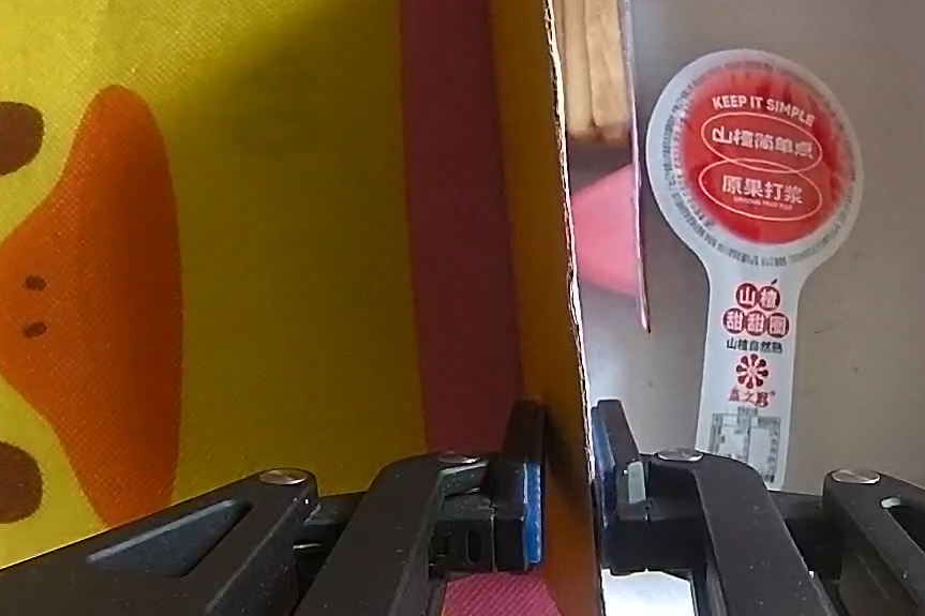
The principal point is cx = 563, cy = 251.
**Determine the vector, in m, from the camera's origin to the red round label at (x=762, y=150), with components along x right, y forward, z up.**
0.052, 0.201, 0.019

